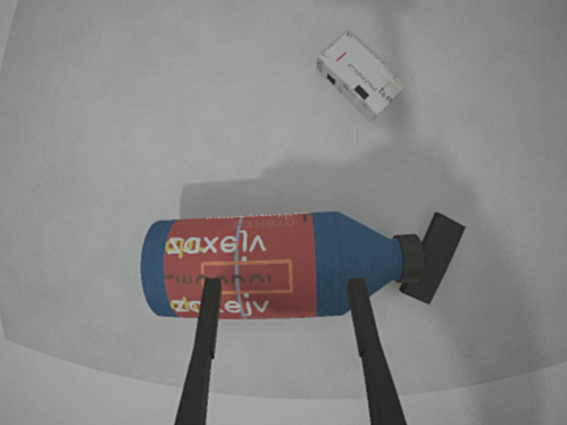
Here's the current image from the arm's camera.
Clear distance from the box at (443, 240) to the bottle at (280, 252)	1.4 centimeters
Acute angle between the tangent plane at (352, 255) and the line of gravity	54°
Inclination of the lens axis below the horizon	86°
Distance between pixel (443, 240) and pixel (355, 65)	13.6 centimeters
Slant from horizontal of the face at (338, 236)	39°
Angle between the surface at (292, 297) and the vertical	71°
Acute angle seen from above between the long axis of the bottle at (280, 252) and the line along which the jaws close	4°
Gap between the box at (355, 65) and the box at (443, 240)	8.0 centimeters
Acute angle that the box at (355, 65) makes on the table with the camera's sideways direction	46°
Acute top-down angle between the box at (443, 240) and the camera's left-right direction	66°
